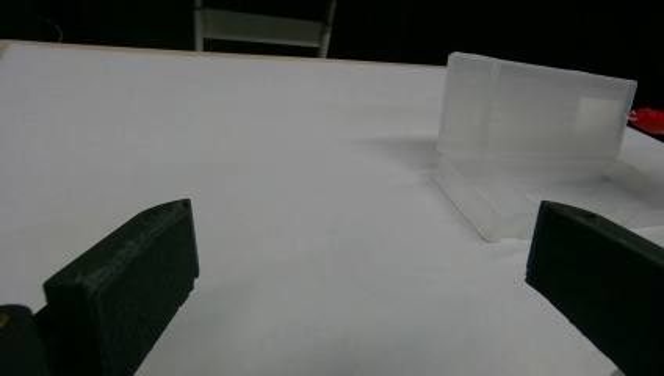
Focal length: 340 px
As the crow flies, the open case at 533,133 to pixel 249,359 is 279 mm.
Pixel 476,359 is at a depth of 148 mm.
As the crow flies, pixel 340,162 to pixel 147,295 is 200 mm.
The open case at 533,133 is at a depth of 286 mm.
Between pixel 75,232 and pixel 476,359, the distance is 194 mm.
From the viewpoint of this photo, pixel 503,342 is 157 mm away.
Depth-wise, pixel 340,162 exceeds pixel 249,359 by 127 mm.
